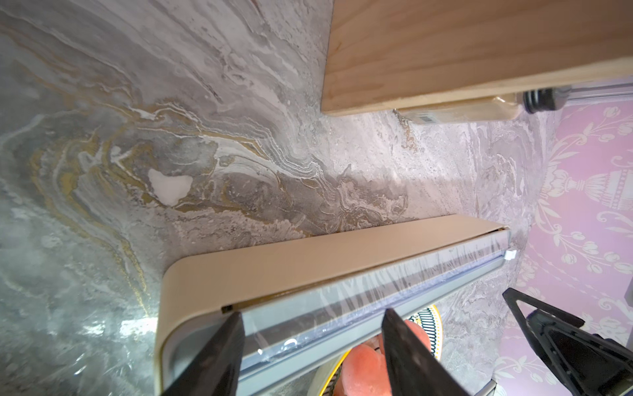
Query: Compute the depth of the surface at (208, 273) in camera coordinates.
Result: 12.0 centimetres
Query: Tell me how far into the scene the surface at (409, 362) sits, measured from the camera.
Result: 7.0 centimetres
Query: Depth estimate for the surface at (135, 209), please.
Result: 11.9 centimetres
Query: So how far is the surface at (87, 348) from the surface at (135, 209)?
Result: 7.4 centimetres
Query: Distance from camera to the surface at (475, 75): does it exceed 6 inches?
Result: no
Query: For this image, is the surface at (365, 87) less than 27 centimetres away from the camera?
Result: yes
